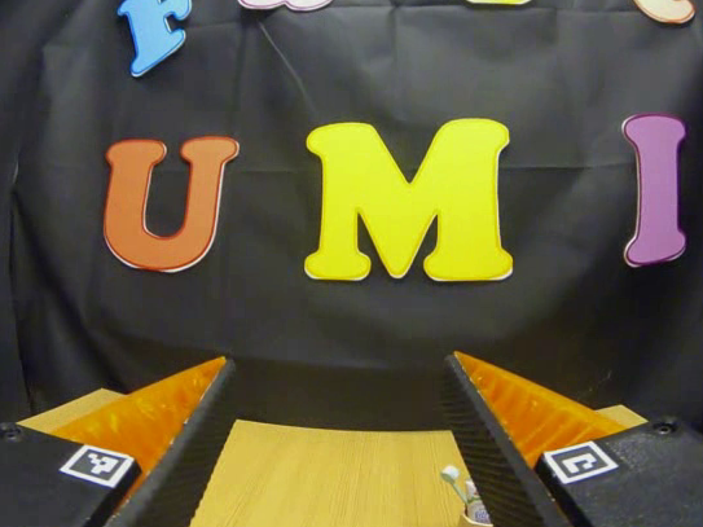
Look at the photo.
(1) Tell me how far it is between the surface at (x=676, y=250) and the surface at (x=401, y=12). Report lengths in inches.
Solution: 27.2 in
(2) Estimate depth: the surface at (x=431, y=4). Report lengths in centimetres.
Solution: 56.9 cm
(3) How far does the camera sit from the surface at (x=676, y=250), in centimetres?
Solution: 58.3 cm
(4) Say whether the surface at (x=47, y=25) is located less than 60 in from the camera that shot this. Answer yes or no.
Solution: Yes
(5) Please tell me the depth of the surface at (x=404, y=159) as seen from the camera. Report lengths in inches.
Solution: 23.5 in
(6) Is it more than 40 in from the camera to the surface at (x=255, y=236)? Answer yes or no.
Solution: No
